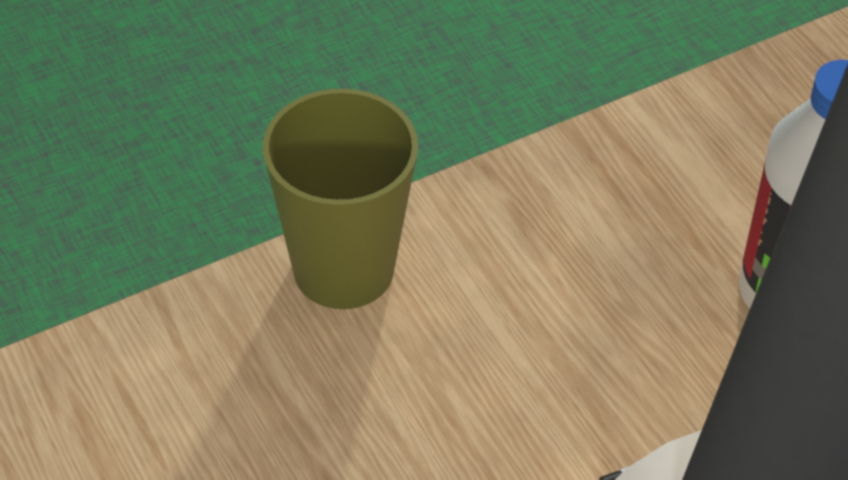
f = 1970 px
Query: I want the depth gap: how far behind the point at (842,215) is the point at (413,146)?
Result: 338 mm
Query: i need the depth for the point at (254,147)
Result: 2213 mm
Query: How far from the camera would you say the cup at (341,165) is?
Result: 1023 mm
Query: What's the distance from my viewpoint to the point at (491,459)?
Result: 970 mm
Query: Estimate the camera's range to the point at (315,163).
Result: 1017 mm
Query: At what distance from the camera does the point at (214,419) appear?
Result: 982 mm
